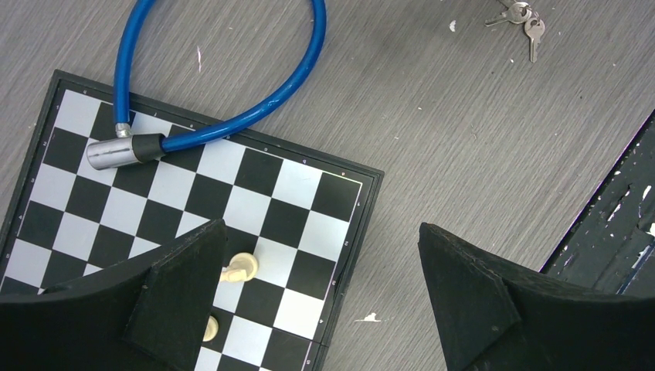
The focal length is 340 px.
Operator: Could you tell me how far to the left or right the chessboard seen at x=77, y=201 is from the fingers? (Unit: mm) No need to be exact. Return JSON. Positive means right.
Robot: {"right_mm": -224}
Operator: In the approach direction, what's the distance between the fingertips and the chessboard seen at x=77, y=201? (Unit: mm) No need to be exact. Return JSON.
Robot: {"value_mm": 102}
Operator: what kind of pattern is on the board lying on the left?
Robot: it has a checkered pattern of black and white squares.
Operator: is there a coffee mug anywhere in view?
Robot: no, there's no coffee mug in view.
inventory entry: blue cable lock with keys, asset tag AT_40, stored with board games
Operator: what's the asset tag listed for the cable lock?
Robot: it's AT_40
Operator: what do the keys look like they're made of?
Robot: they look like they're made of silvery metal.
